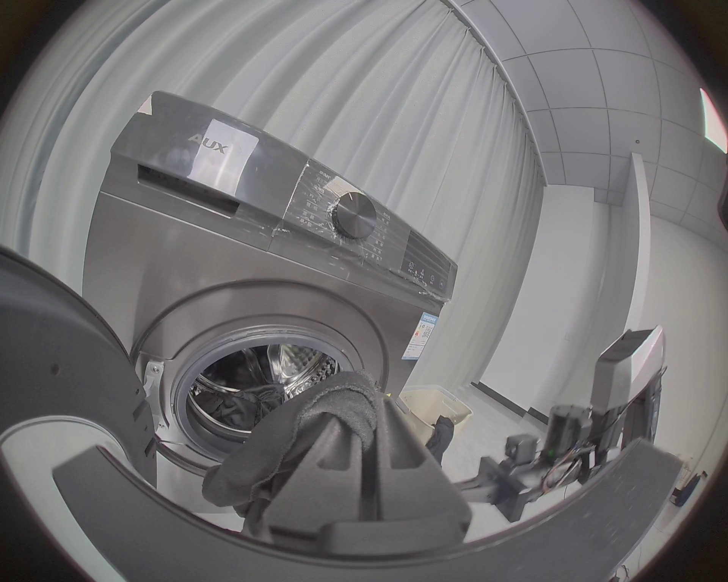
The distance from the camera to pixel (290, 364) comes out to 60.5cm.
The distance from the camera to pixel (365, 157) comes out to 68.1cm.
The distance from the camera to pixel (418, 269) comes out to 33.5cm.
The distance from the camera to pixel (478, 353) comes out to 179.1cm.
The distance from the camera to pixel (469, 166) comes out to 96.3cm.
